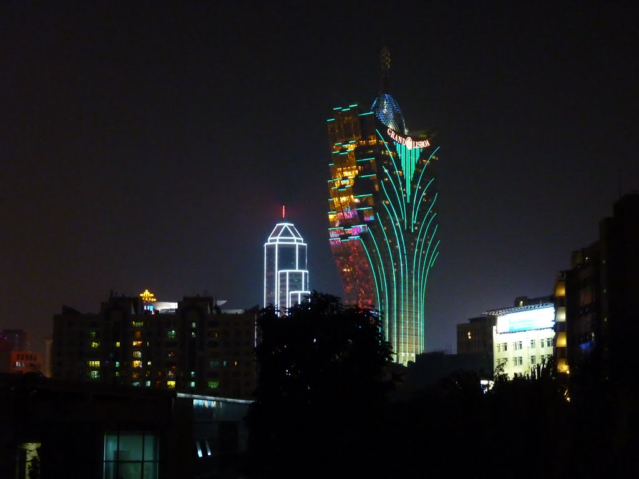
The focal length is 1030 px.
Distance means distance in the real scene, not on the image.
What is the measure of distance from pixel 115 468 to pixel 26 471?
465cm

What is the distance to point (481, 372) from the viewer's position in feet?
221

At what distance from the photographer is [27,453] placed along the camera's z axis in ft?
175

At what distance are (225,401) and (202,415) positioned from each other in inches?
437

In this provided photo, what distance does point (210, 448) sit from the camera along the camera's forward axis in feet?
227

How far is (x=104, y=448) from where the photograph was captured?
53438 mm

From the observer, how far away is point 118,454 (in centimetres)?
5372

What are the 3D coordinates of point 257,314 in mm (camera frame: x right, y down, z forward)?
(-3755, 4509, 62188)

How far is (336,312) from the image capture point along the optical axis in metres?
59.8

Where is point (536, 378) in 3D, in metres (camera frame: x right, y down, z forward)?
(8.15, 5.20, 38.53)

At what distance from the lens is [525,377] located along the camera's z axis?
41219mm

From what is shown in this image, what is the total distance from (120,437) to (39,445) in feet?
13.6

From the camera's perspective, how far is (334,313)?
193ft

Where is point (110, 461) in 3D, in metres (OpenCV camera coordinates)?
(-10.87, 11.51, 53.38)

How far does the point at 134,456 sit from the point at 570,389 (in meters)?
23.9

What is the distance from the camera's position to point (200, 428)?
218 ft

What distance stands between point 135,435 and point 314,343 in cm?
1080

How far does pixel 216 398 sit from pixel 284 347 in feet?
52.8
